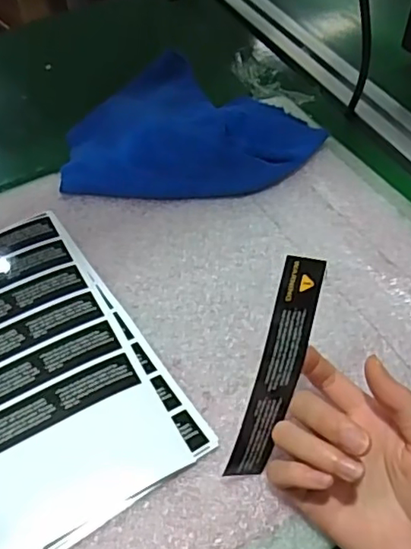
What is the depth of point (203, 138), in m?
0.479
